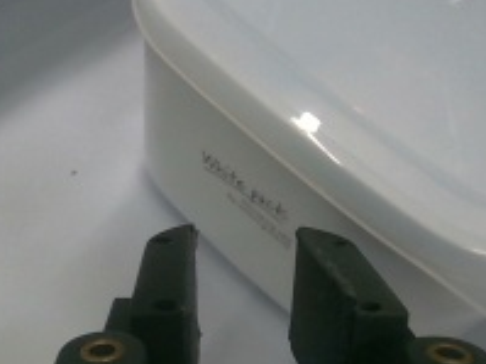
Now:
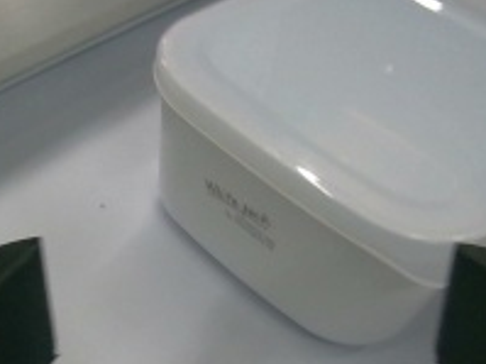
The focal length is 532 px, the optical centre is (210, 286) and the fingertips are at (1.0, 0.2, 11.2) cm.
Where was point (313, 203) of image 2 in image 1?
[343, 195]
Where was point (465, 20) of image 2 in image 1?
out of view
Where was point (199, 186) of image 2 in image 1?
[193, 158]
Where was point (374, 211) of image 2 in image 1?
[428, 211]
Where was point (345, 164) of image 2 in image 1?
[389, 138]
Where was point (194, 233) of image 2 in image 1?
[186, 212]
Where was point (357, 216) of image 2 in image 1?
[404, 217]
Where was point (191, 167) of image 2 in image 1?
[184, 131]
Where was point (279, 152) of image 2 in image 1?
[299, 119]
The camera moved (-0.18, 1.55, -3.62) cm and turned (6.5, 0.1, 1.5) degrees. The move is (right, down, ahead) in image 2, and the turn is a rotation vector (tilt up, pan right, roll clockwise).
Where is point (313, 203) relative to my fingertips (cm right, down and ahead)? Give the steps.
In image 1: (343, 195)
Lens distortion: small
Corrected for the turn = (343, 195) rotated by (-6.5, -0.1, -1.5) degrees = (339, 253)
Disparity in y = 253 - 203 = 50 px
Pixels from centre = 253 - 286 = -33 px
Depth = (focal length * move down - pixels from centre * move ahead) / disparity = (532 * 1.55 - (-33) * (-3.62)) / 50 = (824.6 - 119.46) / 50 = 705.14 / 50 = 14.1 cm
Right of the camera = (x - centre x) * depth / focal length = (313 - 210) * 14.1 / 532 = 2.7 cm
Down from the camera = (y - centre y) * depth / focal length = (203 - 286) * 14.1 / 532 = -2.2 cm
From the fingertips = (right, down, depth) - fingertips = (2.7, -2.2, 14.1) - (1.0, 0.2, 11.2) = (1.7, -2.4, 2.9) cm
Would closing now pinch that exact spot? no
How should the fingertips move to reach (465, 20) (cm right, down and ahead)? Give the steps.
In image 1: out of view, so can't triangulate
Estimated depth: about 18.0 cm
Right of the camera = (x - centre x) * depth / focal length = (465 - 210) * 18.0 / 532 = 8.6 cm
Down from the camera = (y - centre y) * depth / focal length = (20 - 286) * 18.0 / 532 = -9.0 cm
From the fingertips = (right, down, depth) - fingertips = (8.6, -9.0, 18.0) - (1.0, 0.2, 11.2) = (7.6, -9.2, 6.8) cm
Would closing now pinch that exact spot? no
